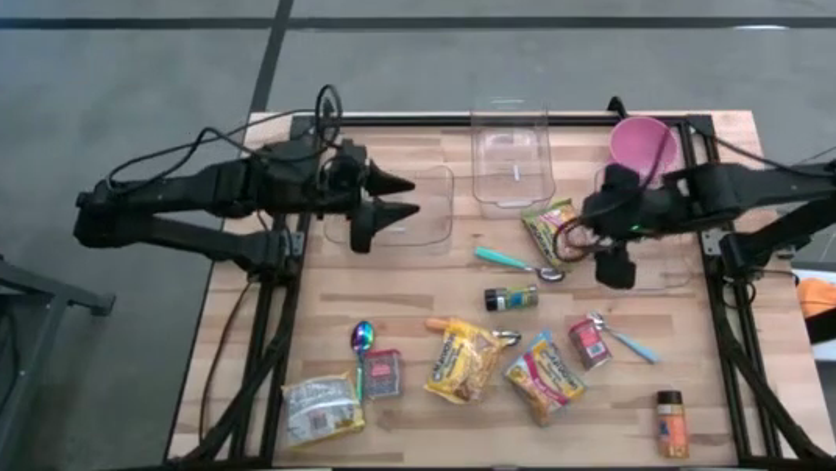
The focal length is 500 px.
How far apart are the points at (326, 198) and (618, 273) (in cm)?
42.8
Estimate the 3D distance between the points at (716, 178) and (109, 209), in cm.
80.2
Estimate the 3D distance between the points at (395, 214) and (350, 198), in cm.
6.7
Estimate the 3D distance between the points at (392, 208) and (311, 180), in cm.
11.8
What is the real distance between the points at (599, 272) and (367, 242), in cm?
33.1
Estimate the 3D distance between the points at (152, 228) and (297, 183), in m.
0.340
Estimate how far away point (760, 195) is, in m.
0.608
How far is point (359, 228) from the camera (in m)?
0.647
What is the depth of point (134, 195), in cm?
67.4
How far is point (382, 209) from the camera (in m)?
0.694
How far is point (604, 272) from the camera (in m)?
0.715
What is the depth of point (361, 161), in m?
0.671
